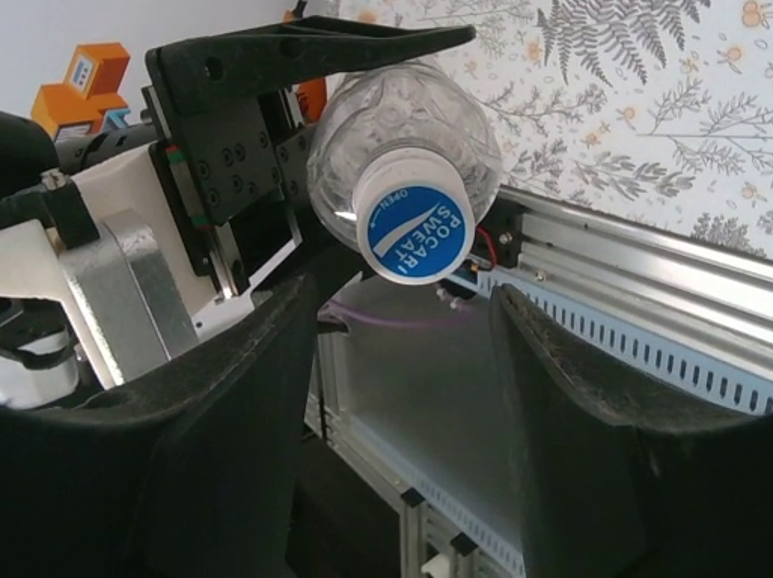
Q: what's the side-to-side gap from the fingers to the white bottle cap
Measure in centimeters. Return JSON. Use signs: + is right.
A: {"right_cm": 0.2}
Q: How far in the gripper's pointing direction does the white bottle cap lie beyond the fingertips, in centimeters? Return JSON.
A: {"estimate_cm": 3.2}
